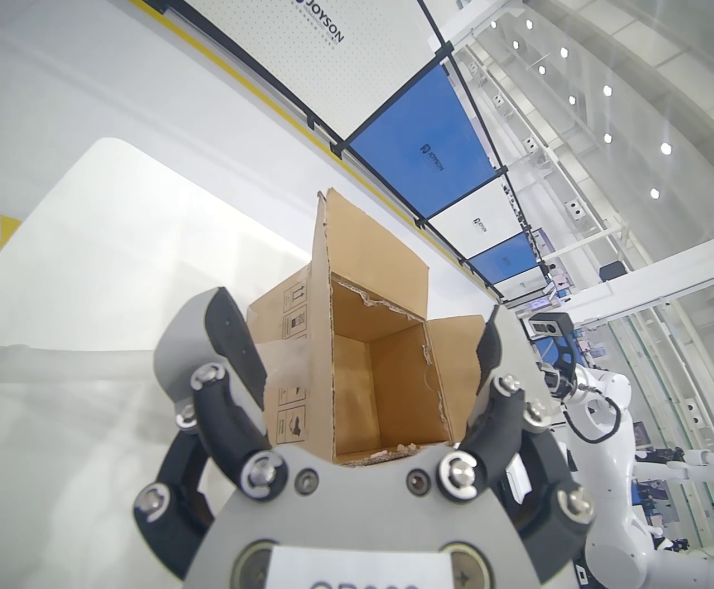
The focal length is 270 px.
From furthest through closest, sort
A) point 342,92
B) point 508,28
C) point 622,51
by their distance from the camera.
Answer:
point 508,28, point 622,51, point 342,92

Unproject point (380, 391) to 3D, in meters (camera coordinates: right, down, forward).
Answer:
(0.038, 0.206, 0.565)

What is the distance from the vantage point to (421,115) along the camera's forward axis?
2.189m

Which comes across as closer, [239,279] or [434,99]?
[239,279]

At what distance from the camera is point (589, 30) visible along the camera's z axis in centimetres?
427.7

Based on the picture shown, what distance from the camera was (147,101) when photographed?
3.918ft

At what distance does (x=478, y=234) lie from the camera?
3464 mm

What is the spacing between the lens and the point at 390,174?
266.3cm

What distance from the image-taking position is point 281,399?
0.964ft

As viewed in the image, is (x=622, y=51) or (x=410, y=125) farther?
(x=622, y=51)

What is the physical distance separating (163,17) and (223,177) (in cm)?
125.8

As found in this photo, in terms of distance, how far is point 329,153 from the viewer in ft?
7.717

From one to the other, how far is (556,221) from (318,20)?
5309 millimetres

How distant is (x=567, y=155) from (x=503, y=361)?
7288 mm

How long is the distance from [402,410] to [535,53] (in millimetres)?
7798

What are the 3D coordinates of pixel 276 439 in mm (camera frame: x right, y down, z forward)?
(-91, 154, 278)

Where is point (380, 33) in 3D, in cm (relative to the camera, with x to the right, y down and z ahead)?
(11.9, -175.9, 169.6)

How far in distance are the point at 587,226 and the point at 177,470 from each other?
6.512 meters

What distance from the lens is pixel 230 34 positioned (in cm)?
165.9

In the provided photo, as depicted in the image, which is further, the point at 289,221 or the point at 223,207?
the point at 289,221

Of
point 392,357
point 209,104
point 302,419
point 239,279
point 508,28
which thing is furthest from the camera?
point 508,28

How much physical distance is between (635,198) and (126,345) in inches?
280.19

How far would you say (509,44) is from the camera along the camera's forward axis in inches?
205.20
